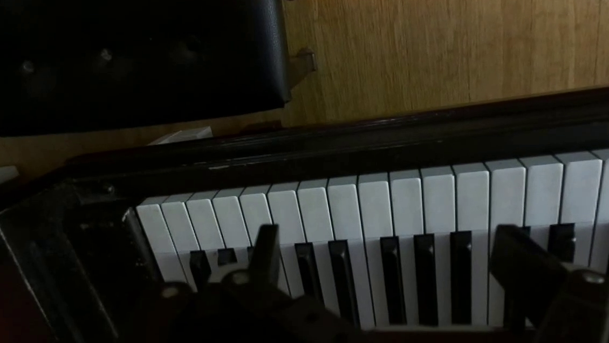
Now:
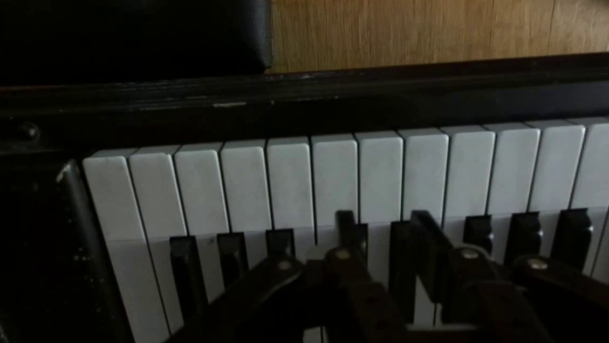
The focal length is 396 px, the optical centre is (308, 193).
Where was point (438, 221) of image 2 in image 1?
[361, 241]
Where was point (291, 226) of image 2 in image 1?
hidden
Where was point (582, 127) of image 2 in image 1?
[452, 176]
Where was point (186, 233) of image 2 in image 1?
[199, 249]
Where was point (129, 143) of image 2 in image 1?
[164, 192]
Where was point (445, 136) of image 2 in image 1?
[353, 185]
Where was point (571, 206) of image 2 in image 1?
[458, 229]
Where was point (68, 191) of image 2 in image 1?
[129, 226]
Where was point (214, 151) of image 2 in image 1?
[208, 199]
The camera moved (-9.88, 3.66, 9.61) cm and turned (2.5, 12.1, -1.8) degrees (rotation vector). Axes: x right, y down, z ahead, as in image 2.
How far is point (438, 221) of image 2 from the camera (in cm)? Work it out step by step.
Same point in image 1: (361, 241)
Lens distortion: small
Without the rotation = (361, 241) rotated by (-2.5, -12.1, 1.8) degrees = (275, 259)
Shift in x = 275 − 438 = -163 px
Pixels from centre = 275 − 308 = -33 px
Depth = (focal length × move right − pixels from centre × move ahead) / shift = (396 × (-9.88) − (-33) × 9.61) / (-163) = (-3912.48 − (-317.13)) / (-163) = -3595.35 / (-163) = 22.1 cm
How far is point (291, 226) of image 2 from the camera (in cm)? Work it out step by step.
Same point in image 1: hidden, so can't triangulate
Depth ≈ 21.8 cm
